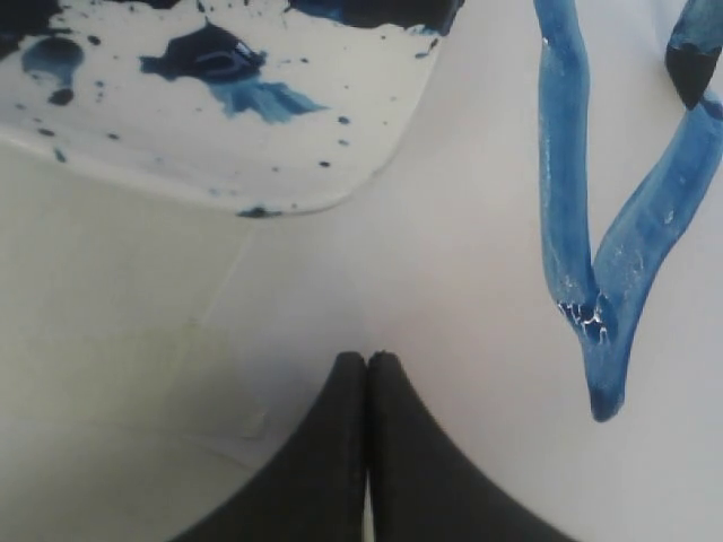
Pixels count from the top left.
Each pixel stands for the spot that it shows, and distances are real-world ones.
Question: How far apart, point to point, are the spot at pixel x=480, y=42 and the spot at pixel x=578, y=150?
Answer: Approx. 5.2 cm

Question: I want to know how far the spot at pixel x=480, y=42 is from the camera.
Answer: Approx. 18.3 cm

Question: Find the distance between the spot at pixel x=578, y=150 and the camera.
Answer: Approx. 19.6 cm

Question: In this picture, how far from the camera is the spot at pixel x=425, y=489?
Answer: Approx. 7.0 cm

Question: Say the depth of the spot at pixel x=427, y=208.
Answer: Approx. 15.5 cm

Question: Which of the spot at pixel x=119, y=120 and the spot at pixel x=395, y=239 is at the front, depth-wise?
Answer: The spot at pixel x=119, y=120

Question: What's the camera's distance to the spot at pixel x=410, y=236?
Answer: Approx. 15.0 cm

